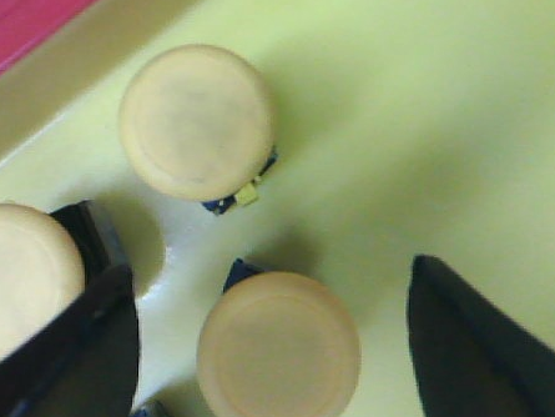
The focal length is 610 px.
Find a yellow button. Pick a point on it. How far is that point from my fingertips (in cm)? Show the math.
Where the fingertips would meet: pixel (286, 309), depth ≈ 11.7 cm
Yellow button: pixel (278, 357), depth ≈ 14.2 cm
Forward = object depth - fingertip depth = 14.2 - 11.7 = 2.5 cm
Right of the fingertips ≈ -0.1 cm
Down from the fingertips ≈ 1.8 cm
Distance = sqrt(forward^2 + right^2 + down^2) = sqrt(2.5^2 + (-0.1)^2 + 1.8^2) = 3.1 cm
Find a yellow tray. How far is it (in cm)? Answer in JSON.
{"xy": [464, 54], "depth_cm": 22.8}
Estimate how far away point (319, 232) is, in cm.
21.9
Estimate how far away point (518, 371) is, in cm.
7.6
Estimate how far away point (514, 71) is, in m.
0.23
